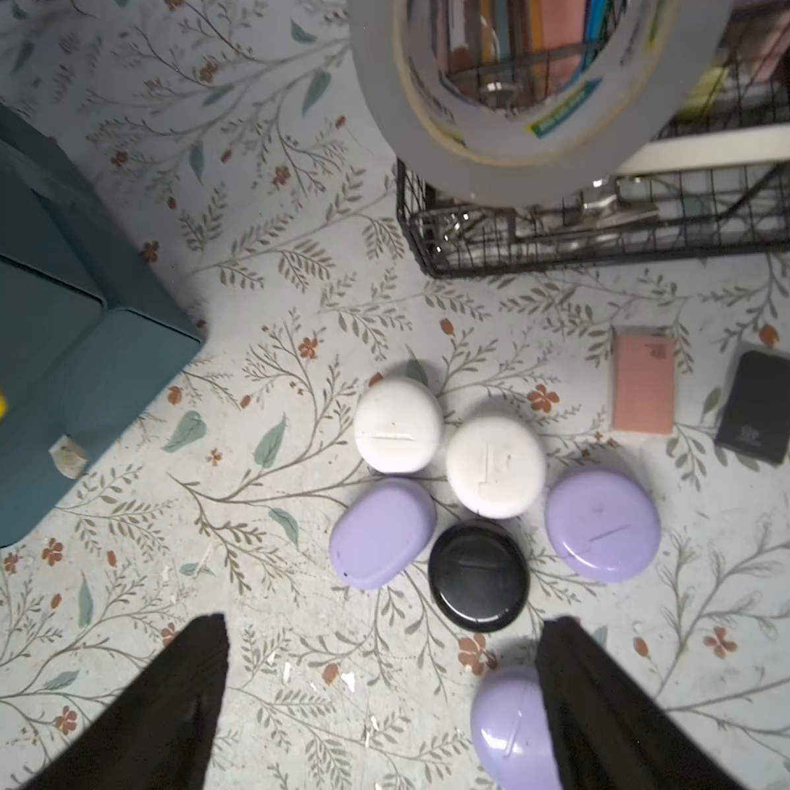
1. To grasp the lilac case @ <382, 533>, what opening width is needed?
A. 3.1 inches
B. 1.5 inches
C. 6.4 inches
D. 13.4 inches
B.
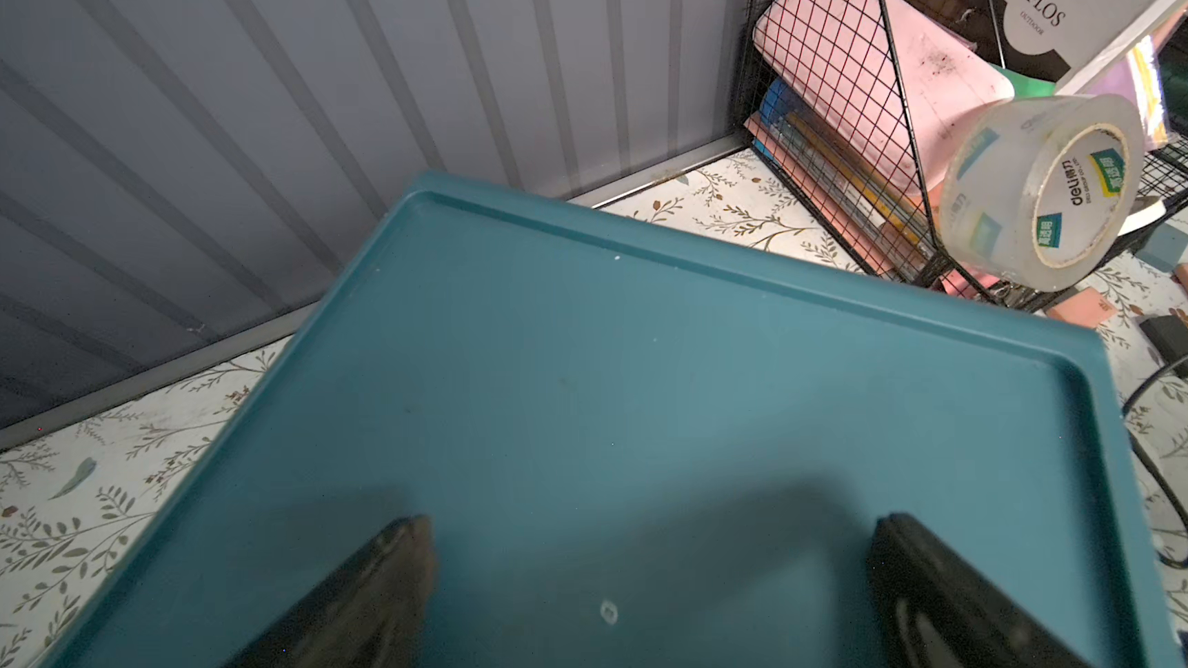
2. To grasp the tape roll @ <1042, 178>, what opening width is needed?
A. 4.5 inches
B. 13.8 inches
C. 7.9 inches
A.
